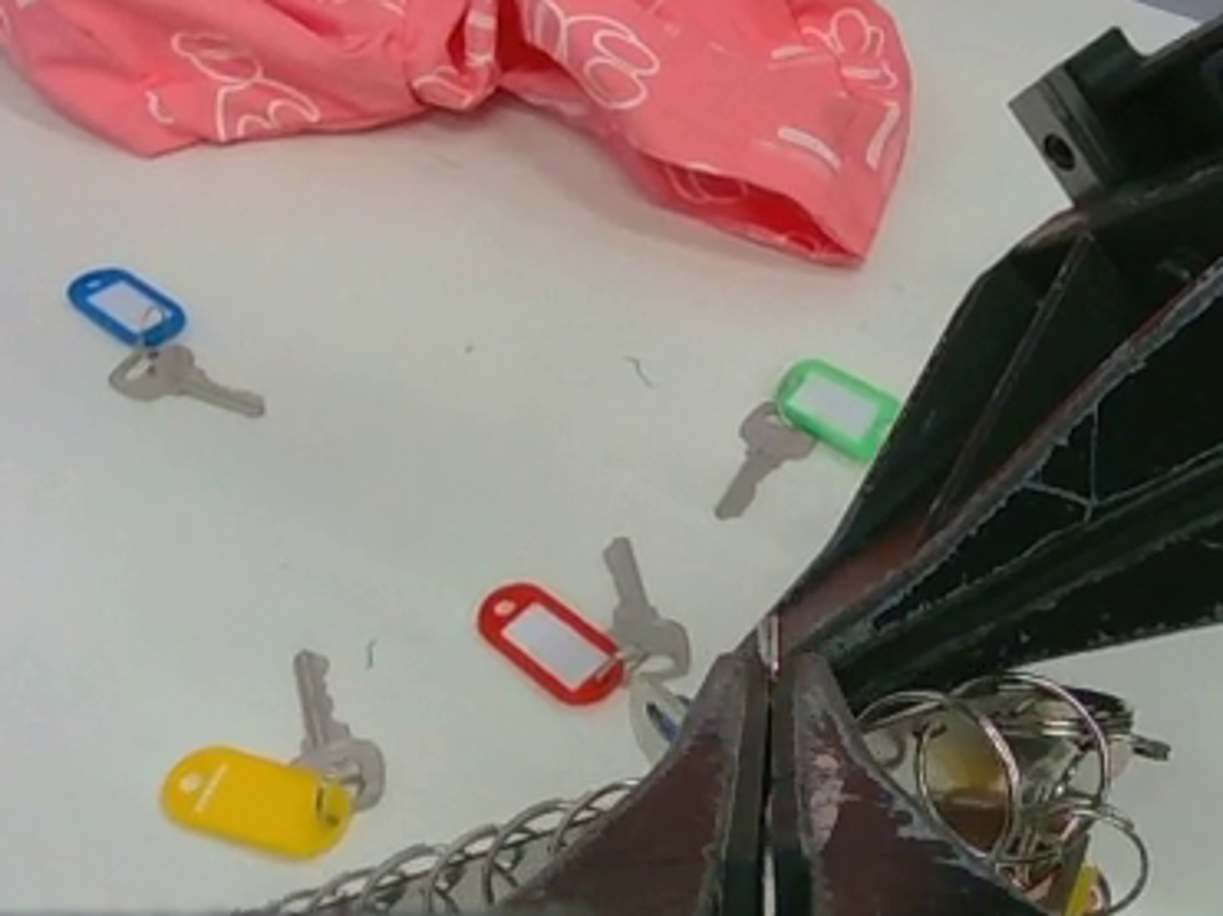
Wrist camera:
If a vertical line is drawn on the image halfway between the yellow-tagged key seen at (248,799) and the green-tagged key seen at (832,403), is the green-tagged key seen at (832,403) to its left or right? Right.
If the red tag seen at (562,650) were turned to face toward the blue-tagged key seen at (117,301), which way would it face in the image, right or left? Left.
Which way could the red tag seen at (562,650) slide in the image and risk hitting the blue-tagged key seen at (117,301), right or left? Left.
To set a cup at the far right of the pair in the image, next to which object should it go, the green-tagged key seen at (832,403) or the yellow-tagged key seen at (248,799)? The green-tagged key.
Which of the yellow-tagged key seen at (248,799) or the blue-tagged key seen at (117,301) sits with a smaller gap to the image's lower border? The yellow-tagged key.
